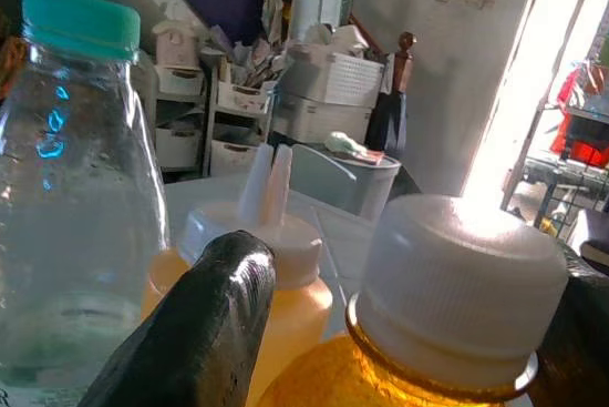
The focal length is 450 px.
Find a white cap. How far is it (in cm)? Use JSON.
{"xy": [465, 282], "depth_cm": 6.2}
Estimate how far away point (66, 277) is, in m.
0.142
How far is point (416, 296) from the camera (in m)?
0.064
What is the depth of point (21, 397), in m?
0.145
